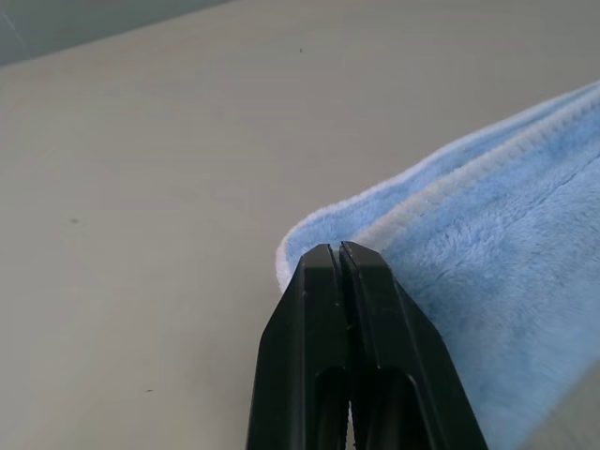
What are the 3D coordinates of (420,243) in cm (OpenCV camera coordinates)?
(3.4, 0.5, 10.6)

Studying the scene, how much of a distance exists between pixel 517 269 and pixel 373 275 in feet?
0.185

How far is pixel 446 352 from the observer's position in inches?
2.52

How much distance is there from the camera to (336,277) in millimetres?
77

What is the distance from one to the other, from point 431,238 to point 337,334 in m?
0.057

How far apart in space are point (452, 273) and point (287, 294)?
0.055 metres

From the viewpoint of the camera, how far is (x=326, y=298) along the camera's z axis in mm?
69

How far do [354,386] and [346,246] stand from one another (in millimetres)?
36

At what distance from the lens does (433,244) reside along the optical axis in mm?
106

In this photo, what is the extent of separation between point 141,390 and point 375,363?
10.7cm

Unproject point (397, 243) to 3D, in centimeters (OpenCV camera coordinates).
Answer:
(2.7, 0.5, 10.5)

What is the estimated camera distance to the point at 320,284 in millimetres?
73

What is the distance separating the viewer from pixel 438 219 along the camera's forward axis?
0.109 metres

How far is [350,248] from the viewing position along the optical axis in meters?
0.089

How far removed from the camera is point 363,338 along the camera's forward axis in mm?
63

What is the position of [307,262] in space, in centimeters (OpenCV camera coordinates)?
(0.1, 0.8, 8.0)

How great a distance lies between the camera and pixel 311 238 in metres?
0.120
